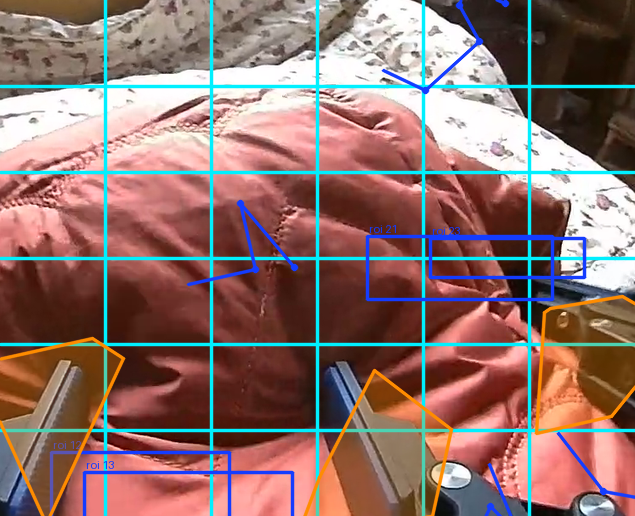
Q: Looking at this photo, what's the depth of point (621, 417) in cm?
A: About 12.6 cm.
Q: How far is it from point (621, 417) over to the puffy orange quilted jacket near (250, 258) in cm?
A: About 11.4 cm.
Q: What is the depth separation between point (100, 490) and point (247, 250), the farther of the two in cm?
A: About 2.9 cm.
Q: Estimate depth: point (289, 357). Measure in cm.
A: About 12.4 cm.
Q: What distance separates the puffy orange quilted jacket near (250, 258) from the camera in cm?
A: About 12.4 cm.
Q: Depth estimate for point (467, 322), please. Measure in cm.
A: About 14.2 cm.
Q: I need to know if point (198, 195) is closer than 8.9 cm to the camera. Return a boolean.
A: False
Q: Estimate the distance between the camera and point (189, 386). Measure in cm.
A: About 11.4 cm.
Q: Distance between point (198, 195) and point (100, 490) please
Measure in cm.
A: About 7.2 cm.
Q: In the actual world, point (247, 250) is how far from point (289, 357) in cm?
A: About 2.7 cm.
